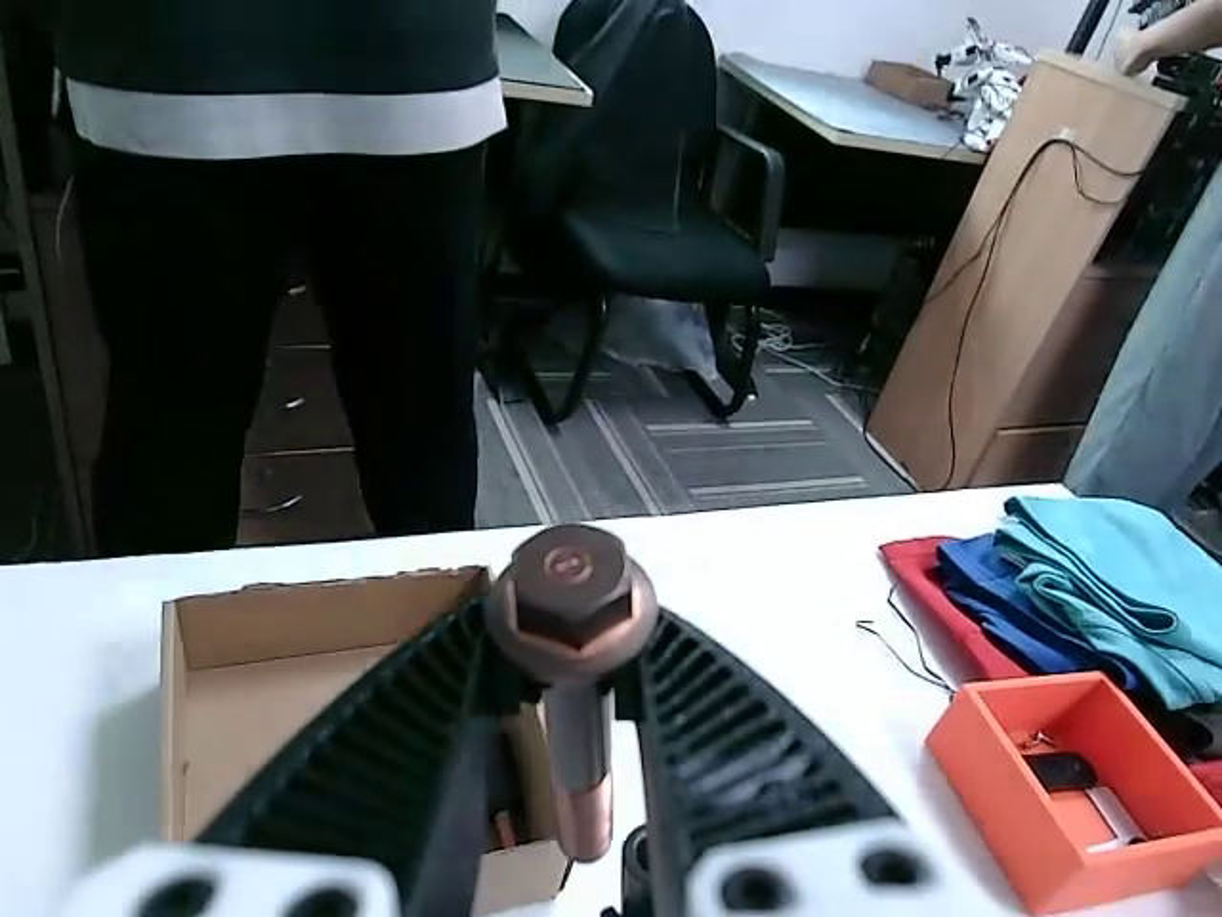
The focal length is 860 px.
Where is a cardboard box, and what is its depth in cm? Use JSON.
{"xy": [919, 86], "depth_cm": 209.7}
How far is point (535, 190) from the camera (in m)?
1.687
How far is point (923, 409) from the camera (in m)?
1.900
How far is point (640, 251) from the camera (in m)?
1.662
